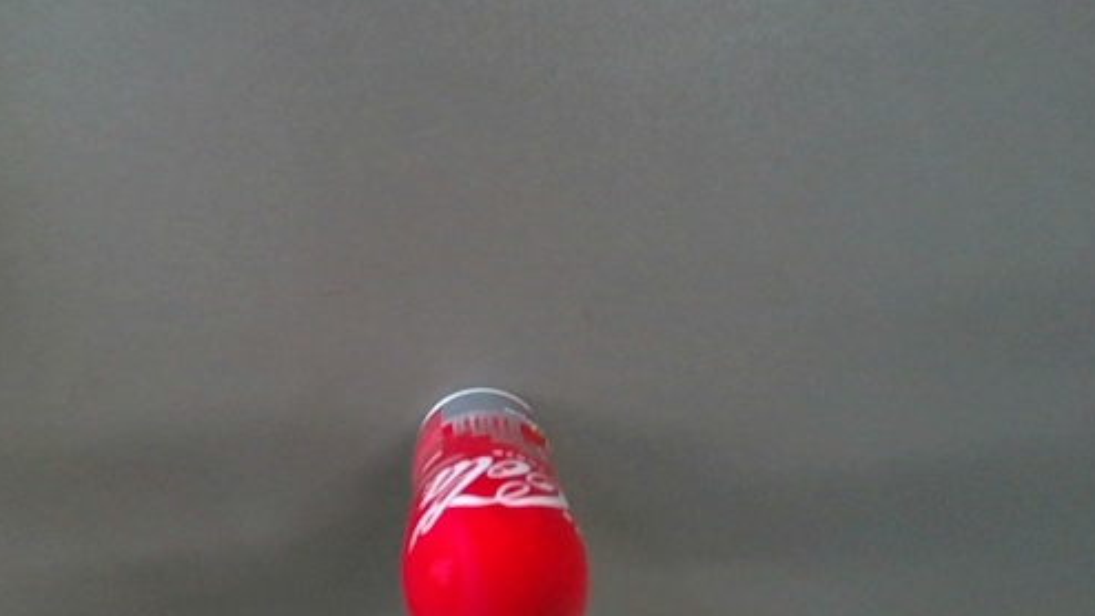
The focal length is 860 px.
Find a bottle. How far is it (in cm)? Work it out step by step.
Position in the image: (493, 579)
Edges: (406, 606), (586, 606)
Span in the image = 586 − 406 = 180 px
Physical span ≈ 4.3 cm
Depth = focal length × physical span ÷ span in the image = 860 × 4.3 ÷ 180 = 20.5 cm
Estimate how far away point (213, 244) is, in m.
0.318
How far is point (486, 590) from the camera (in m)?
0.186
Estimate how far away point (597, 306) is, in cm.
32.2
